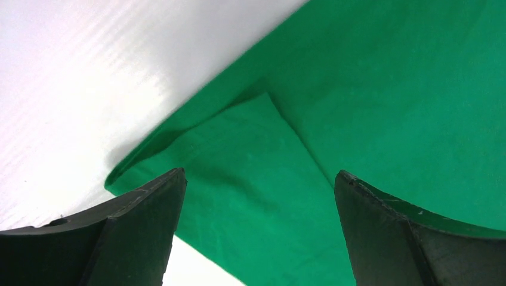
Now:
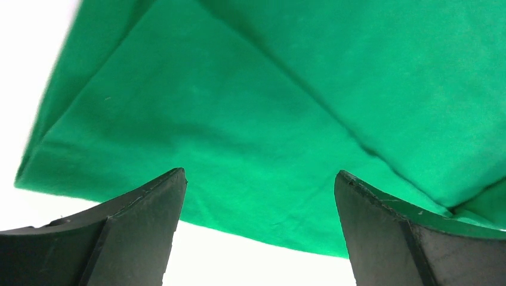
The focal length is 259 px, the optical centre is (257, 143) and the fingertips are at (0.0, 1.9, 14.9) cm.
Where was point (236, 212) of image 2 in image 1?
[243, 258]
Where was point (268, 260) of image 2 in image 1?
out of view
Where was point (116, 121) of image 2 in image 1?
[190, 164]
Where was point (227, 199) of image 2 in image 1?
[240, 244]
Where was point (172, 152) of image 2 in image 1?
[216, 195]
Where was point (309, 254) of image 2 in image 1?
out of view
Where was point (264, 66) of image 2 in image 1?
[302, 153]
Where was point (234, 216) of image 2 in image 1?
[240, 261]
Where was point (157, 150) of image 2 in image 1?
[207, 192]
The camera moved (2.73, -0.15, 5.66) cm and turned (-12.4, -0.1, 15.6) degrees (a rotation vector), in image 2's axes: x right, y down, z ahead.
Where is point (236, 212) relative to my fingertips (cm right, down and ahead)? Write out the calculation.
In image 1: (243, 258)
Lens distortion: small
Without the rotation = (243, 258) rotated by (12.4, 0.1, -15.6) degrees = (266, 196)
Parallax in x = 266 - 236 = 30 px
Pixels from centre = 266 - 257 = 9 px
Depth = (focal length * move right - pixels from centre * move ahead) / parallax = (259 * 2.73 - 9 * 5.66) / 30 = (707.07 - 50.94) / 30 = 656.13 / 30 = 21.9 cm
Right of the camera = (x - centre x) * depth / focal length = (236 - 257) * 21.9 / 259 = -1.8 cm
Down from the camera = (y - centre y) * depth / focal length = (212 - 143) * 21.9 / 259 = 5.8 cm
Offset = (right, down, depth) - fingertips = (-1.8, 5.8, 21.9) - (0.0, 1.9, 14.9) = (-1.8, 3.9, 7.0) cm
Between the fingers? no
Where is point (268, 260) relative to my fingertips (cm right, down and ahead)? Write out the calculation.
In image 1: out of view, so can't triangulate
Estimated depth ~ 27.3 cm
Right of the camera ~ 1.2 cm
Down from the camera ~ 12.5 cm
Offset = (right, down, depth) - fingertips = (1.2, 12.5, 27.3) - (0.0, 1.9, 14.9) = (1.2, 10.6, 12.4) cm
Between the fingers? no
